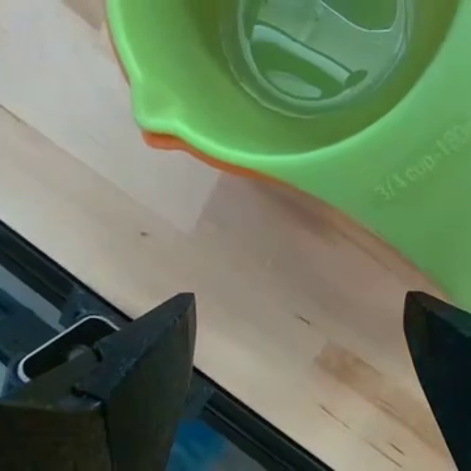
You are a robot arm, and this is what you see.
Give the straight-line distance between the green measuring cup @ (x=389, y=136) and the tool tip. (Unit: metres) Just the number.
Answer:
0.048
